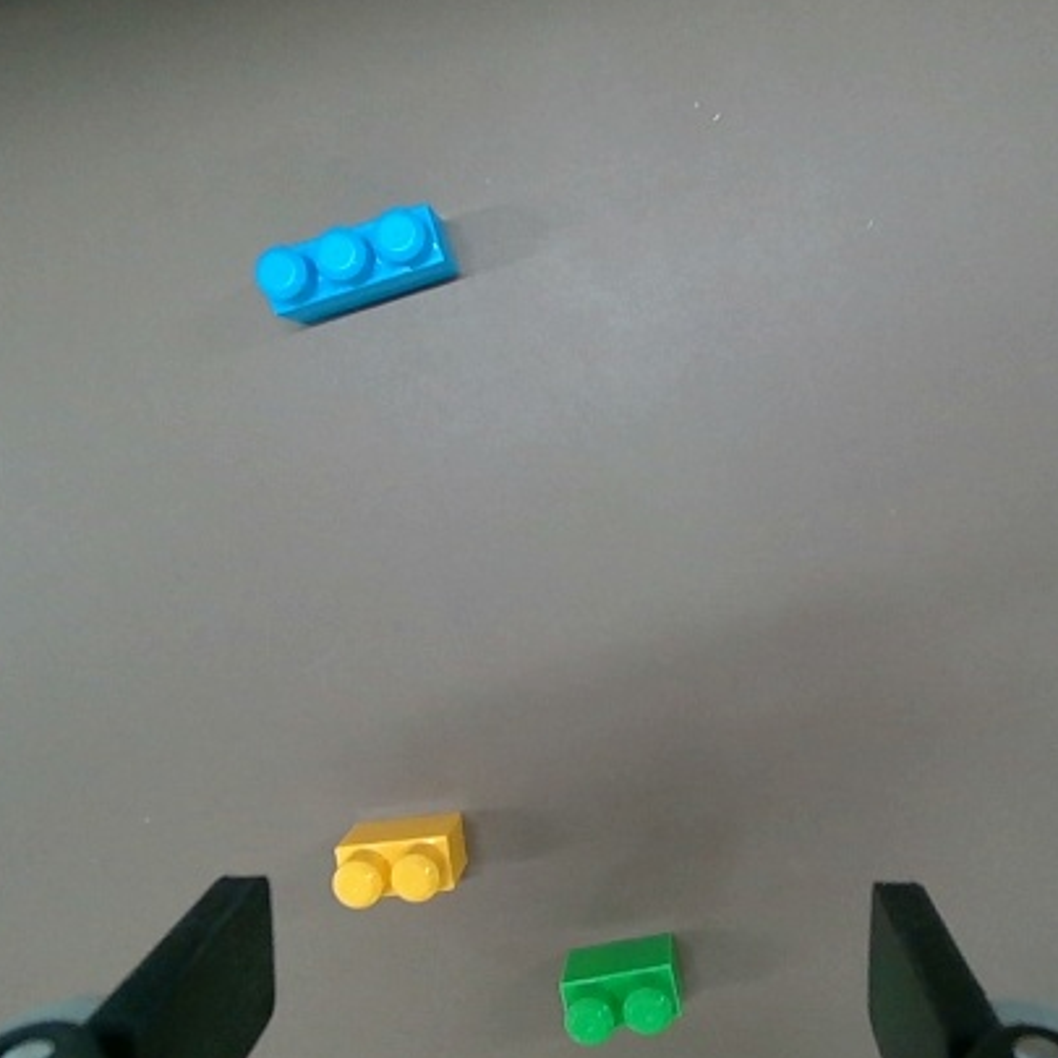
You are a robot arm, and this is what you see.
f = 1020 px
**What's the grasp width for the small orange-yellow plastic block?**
around 2.7 inches

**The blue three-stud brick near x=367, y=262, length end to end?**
around 3.8 inches

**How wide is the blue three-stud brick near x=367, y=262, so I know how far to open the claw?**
around 1.7 inches

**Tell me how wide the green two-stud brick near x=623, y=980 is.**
around 2.5 inches

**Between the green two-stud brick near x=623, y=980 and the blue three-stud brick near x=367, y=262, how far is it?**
around 16.0 inches

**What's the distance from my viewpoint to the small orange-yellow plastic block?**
around 20.9 inches

